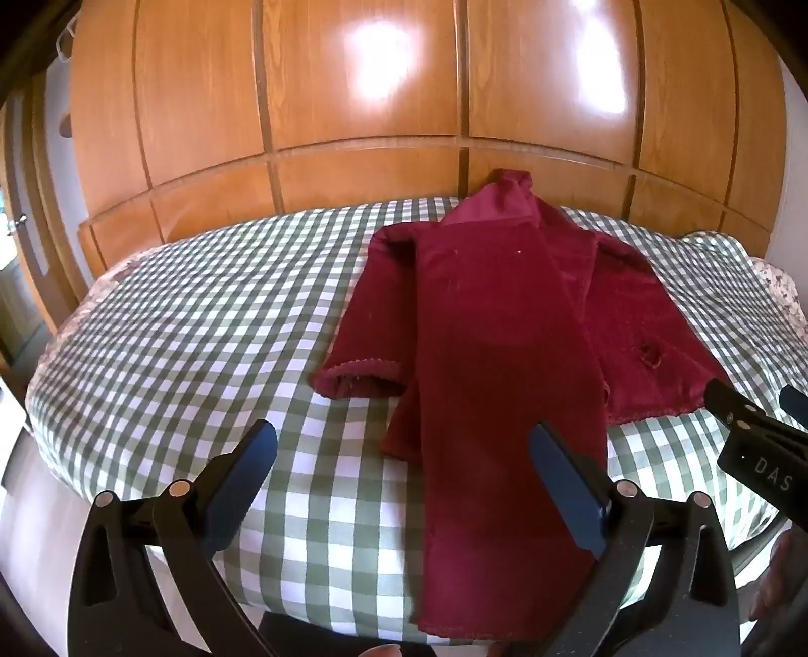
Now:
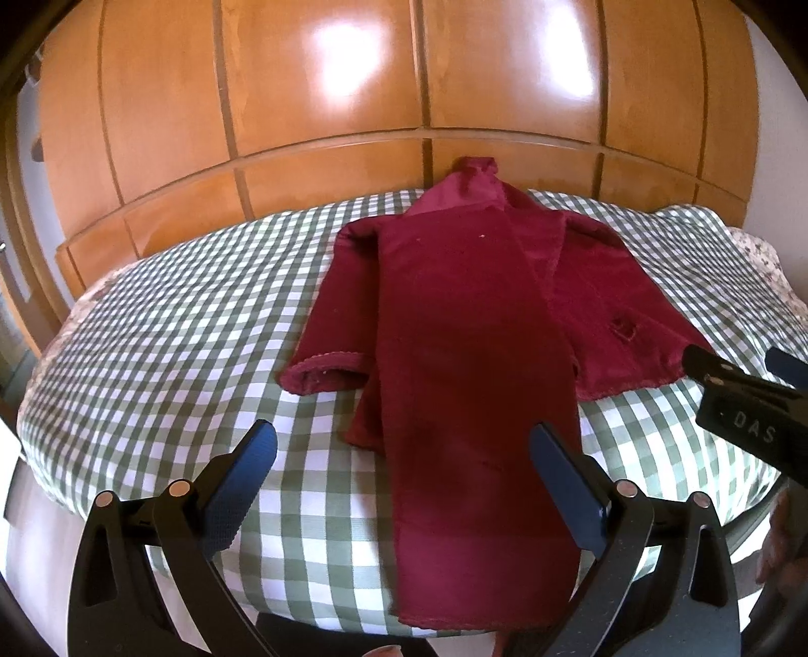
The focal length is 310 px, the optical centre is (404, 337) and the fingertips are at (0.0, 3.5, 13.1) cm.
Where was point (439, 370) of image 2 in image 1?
[479, 386]
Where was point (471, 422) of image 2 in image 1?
[508, 439]
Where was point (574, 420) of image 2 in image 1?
[602, 445]
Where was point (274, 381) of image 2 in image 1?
[306, 382]
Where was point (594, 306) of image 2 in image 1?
[622, 331]
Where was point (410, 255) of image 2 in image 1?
[447, 265]
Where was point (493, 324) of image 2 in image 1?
[529, 342]
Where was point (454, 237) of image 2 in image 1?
[490, 251]
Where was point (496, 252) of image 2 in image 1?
[531, 270]
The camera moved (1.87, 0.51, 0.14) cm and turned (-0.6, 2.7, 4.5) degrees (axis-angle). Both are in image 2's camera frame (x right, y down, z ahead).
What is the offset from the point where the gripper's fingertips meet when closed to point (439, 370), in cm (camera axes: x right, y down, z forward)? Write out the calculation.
In image 1: (479, 386)
Lens distortion: too large to triangulate
Depth ≈ 20.2 cm
Right of the camera = (x - centre x) * depth / focal length = (439 - 404) * 20.2 / 310 = 2.3 cm
Down from the camera = (y - centre y) * depth / focal length = (370 - 337) * 20.2 / 310 = 2.2 cm
From the fingertips = (right, down, depth) - fingertips = (2.3, 2.2, 20.2) - (0.0, 3.5, 13.1) = (2.3, -1.3, 7.1) cm
Between the fingers? no
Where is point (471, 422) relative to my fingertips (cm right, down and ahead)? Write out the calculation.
In image 1: (508, 439)
Lens distortion: too large to triangulate
Depth ≈ 17.5 cm
Right of the camera ≈ 3.9 cm
Down from the camera ≈ 5.0 cm
From the fingertips = (right, down, depth) - fingertips = (3.9, 5.0, 17.5) - (0.0, 3.5, 13.1) = (3.9, 1.5, 4.4) cm
Between the fingers? no
